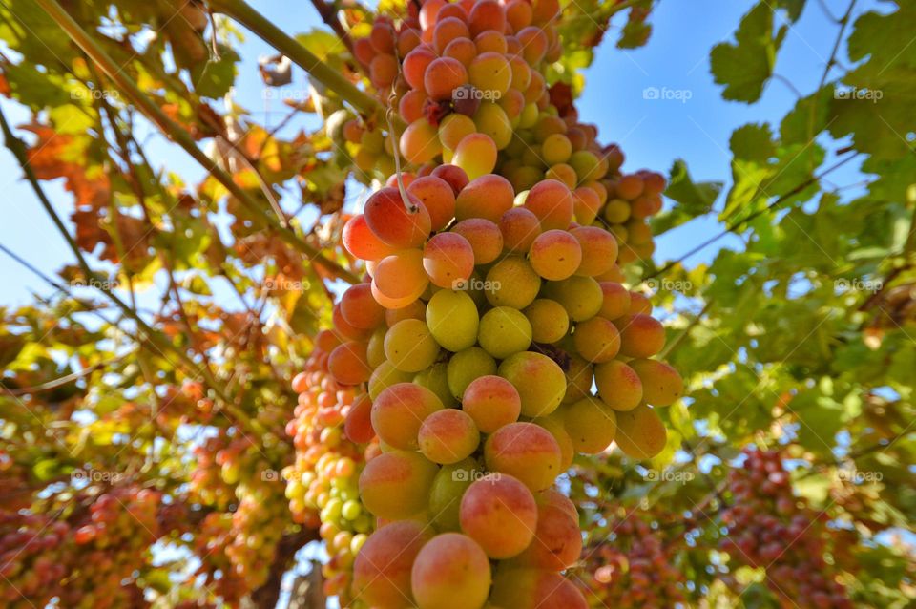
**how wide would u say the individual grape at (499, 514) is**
0.019 metres.

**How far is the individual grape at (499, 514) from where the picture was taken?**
0.142 metres.

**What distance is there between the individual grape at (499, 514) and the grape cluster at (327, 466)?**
0.207 metres.

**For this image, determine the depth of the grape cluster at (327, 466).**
0.328 metres.

